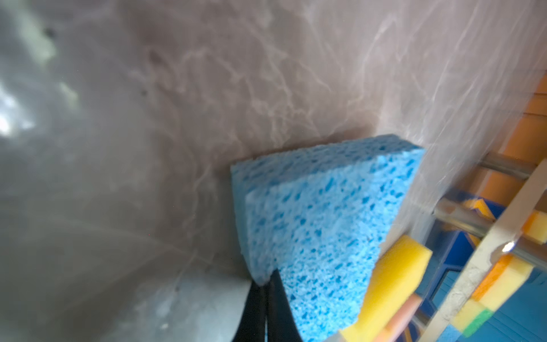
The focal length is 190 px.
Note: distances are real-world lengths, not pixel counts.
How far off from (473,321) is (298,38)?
386 mm

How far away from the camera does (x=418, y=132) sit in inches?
5.41

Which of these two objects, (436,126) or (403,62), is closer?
(403,62)

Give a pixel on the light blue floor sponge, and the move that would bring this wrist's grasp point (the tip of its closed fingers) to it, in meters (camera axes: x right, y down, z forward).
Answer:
(320, 213), offset (0.021, -0.034, -0.021)

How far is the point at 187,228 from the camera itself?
2.58 inches

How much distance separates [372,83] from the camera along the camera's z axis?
3.53 inches

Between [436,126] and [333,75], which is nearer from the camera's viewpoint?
[333,75]

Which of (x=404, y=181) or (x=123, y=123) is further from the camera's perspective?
(x=404, y=181)

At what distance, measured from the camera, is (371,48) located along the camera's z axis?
81 millimetres

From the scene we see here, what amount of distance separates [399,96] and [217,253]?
0.120m

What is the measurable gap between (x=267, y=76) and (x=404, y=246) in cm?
22.9

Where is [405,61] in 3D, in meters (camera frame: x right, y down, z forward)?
(0.071, -0.050, 0.097)

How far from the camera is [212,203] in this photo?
0.219 ft

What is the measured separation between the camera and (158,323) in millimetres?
74

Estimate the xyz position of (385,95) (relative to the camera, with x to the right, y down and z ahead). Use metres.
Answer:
(0.062, -0.035, 0.099)

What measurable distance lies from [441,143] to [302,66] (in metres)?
0.181

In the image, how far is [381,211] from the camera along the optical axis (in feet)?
0.287

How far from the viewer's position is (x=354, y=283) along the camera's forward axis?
0.352 ft
